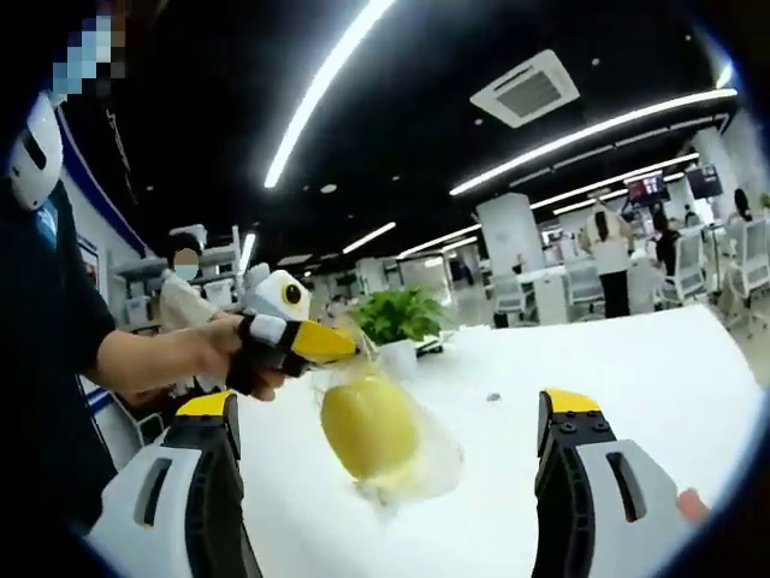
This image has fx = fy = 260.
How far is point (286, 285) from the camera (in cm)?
27.2
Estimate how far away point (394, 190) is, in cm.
391.2
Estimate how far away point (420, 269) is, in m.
5.482
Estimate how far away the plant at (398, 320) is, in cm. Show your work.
Physical size ~ 17.5 cm
Opposite edges: (394, 291), (401, 340)
Size in the image = sqrt((401 - 394)**2 + (340 - 291)**2) = 49 px
Depth = focal length * physical size / size in the image = 260 * 17.5 / 49 = 92.9 cm
